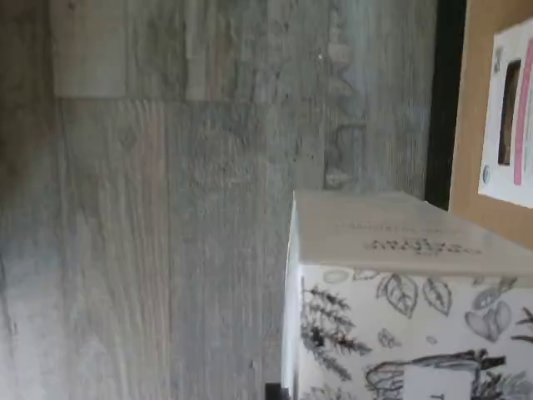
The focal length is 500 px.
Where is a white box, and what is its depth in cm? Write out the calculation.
Location: (505, 174)
Edges: (505, 31), (505, 200)
Span in pixels = 200 − 31 = 169 px
True span ≈ 12.0 cm
Distance from the camera = focal length × true span / span in pixels = 500 × 12.0 / 169 = 35.5 cm
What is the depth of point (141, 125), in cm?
44.6
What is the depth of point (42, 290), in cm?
46.5
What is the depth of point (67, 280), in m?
0.465
